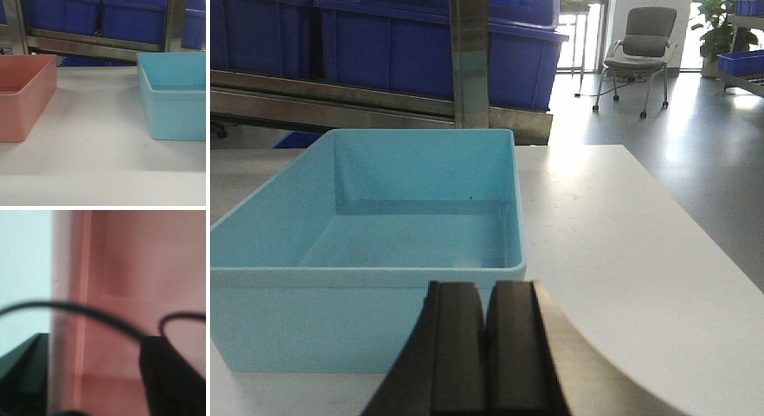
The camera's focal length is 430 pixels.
The distance from the camera to point (665, 362) is 35.1 centimetres.
The straight-line distance between point (470, 296) and point (680, 283) is 40.0 centimetres.
From point (309, 100) to point (584, 150) it is 52.1 centimetres.
Measured from the camera, the farther of point (736, 370) and point (470, 296) is point (736, 370).
